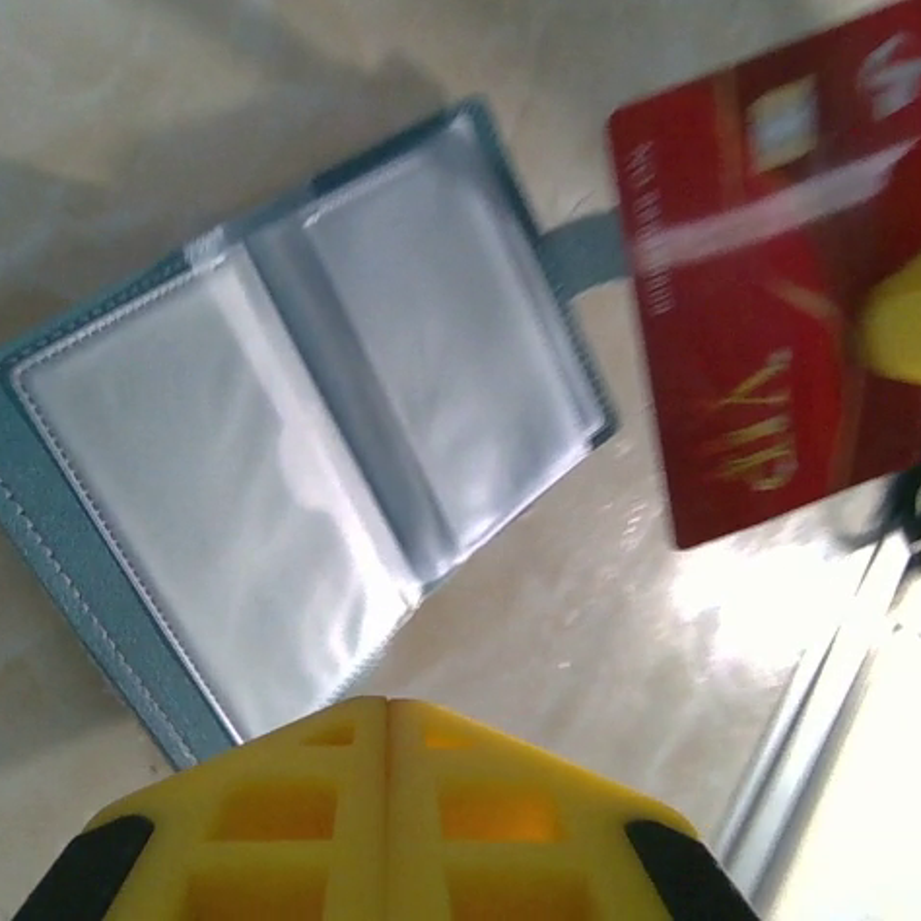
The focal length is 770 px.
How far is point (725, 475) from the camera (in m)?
0.141
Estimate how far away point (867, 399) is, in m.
0.137
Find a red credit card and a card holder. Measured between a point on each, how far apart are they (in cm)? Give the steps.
Red credit card: at (780, 173), depth ≈ 11.6 cm
Card holder: at (253, 449), depth ≈ 15.8 cm
Gap across the image ≈ 9.7 cm
Depth gap = 15.8 − 11.6 = 4.2 cm
Straight-line distance = √(gap across the image² + depth gap²) = √(9.7² + 4.2²) = 10.6 cm
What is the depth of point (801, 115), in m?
0.113
